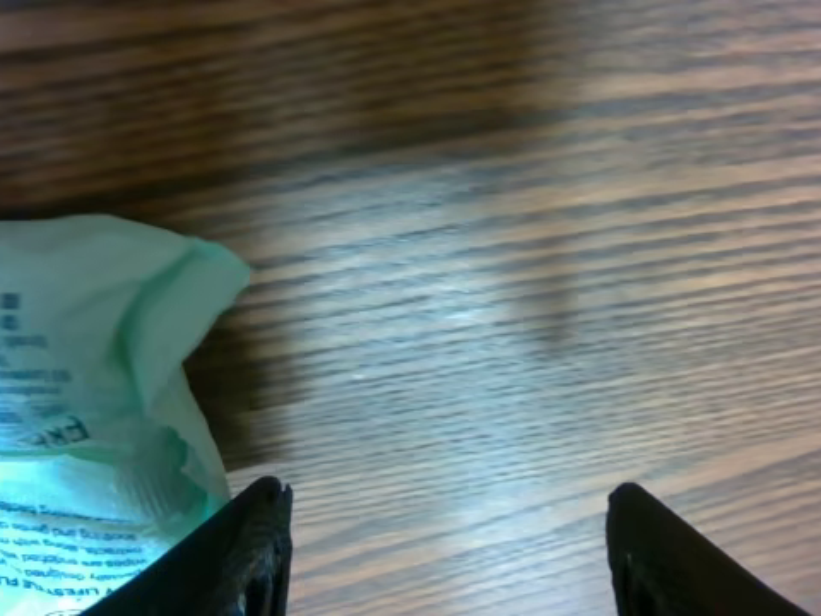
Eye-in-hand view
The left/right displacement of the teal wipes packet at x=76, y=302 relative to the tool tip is 2 inches left.
